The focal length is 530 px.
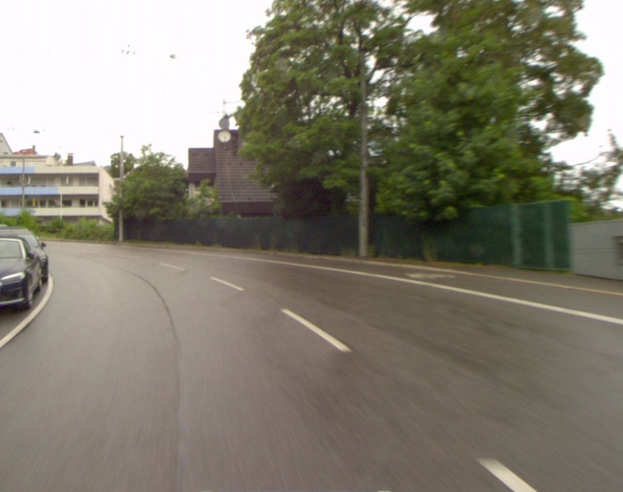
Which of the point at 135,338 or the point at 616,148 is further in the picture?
the point at 616,148

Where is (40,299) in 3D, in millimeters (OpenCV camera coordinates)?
(-6318, 1257, 11250)

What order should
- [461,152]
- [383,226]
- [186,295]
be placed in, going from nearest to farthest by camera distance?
[186,295], [461,152], [383,226]

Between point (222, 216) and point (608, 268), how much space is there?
79.2 ft

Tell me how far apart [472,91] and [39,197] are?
61605mm

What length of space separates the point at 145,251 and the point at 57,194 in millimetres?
43366

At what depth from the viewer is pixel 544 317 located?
934 centimetres

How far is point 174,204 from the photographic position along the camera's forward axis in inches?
1505

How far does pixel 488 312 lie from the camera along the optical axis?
971 cm

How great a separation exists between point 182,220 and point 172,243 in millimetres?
2530

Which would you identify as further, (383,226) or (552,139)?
(552,139)

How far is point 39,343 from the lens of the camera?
7108mm

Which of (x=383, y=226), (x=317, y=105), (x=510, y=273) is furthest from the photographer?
(x=317, y=105)

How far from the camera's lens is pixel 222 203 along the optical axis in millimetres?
33155

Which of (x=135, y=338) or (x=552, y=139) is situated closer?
(x=135, y=338)

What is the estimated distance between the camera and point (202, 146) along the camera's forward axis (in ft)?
128

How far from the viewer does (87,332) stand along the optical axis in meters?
7.92

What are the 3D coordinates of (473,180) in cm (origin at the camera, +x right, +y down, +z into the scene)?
(510, -221, 1902)

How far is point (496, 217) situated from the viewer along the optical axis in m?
16.5

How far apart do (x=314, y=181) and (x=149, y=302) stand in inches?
594

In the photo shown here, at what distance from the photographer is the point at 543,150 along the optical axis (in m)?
25.1

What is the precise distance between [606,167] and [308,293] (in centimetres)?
1956

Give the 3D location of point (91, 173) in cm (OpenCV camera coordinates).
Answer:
(-2951, -958, 6551)
